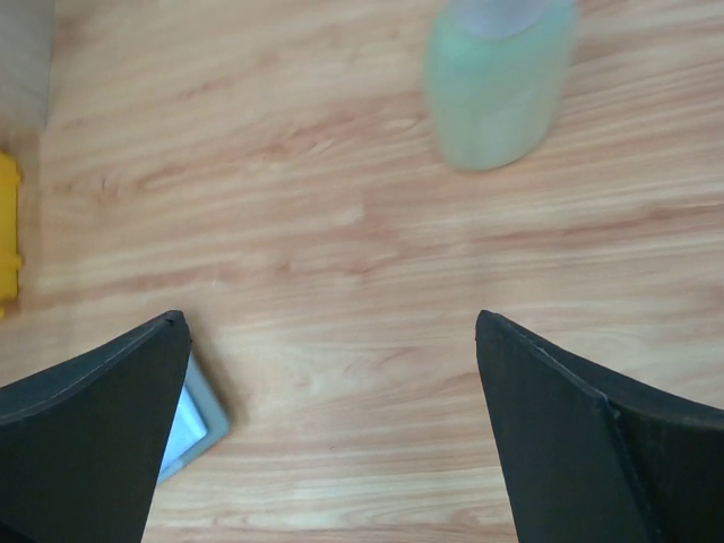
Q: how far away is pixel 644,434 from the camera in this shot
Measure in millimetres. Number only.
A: 71
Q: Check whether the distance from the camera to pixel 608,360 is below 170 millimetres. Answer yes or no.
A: no
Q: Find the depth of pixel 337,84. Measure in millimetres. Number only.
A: 403
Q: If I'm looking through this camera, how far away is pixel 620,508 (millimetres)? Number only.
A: 77
